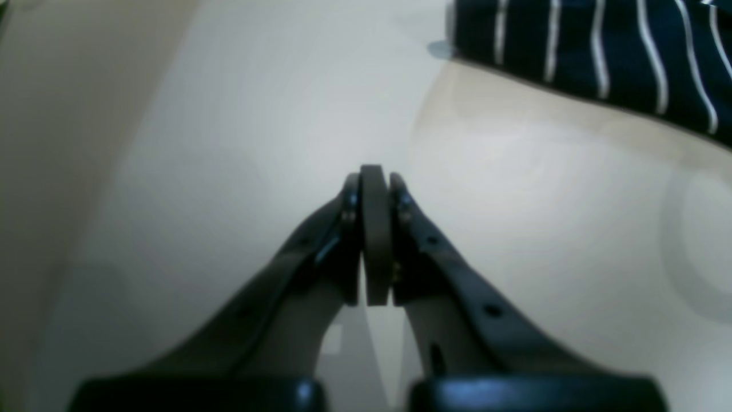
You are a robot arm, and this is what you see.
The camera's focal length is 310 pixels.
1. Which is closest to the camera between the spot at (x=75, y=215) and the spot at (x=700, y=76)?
spot at (x=700, y=76)
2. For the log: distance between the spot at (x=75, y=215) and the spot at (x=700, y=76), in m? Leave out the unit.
0.396
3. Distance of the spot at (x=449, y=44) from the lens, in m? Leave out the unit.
0.187
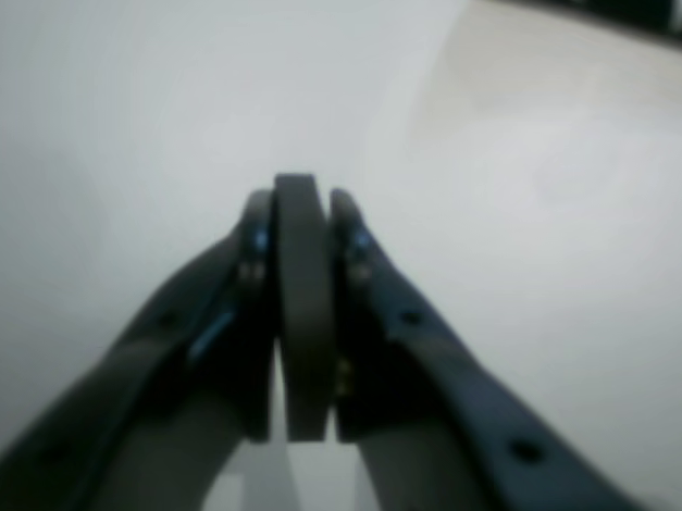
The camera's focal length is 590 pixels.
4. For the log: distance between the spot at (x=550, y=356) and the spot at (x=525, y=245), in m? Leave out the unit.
0.032
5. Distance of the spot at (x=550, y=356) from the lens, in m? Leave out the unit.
0.168
